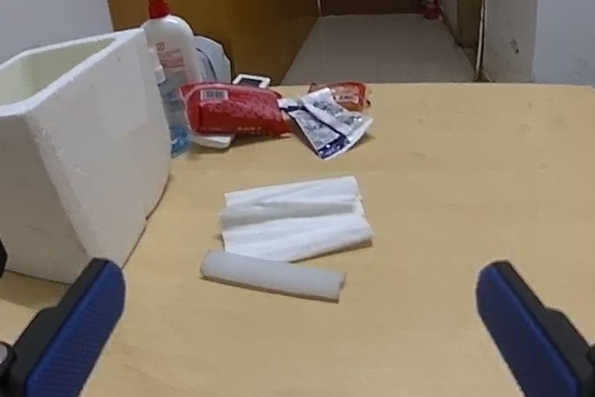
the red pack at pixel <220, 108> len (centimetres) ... 10.7
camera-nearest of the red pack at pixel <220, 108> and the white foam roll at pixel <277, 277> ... white foam roll
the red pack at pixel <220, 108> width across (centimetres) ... 5.8
